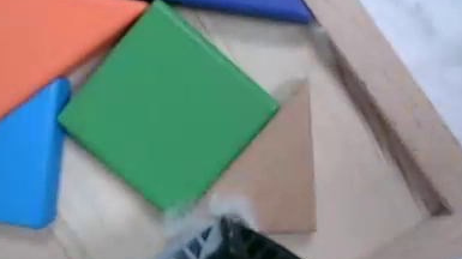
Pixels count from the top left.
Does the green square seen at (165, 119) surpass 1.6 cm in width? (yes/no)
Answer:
yes
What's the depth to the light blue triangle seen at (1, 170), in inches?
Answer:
4.7 in or so.
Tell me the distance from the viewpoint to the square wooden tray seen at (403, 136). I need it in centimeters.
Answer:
Roughly 11.8 cm.
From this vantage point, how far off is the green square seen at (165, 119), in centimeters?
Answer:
That's 11.7 cm.
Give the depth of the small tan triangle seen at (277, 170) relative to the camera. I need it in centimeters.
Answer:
Roughly 12.3 cm from the viewpoint.
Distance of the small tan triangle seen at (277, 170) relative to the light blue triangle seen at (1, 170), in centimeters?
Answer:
Just about 6.1 cm.
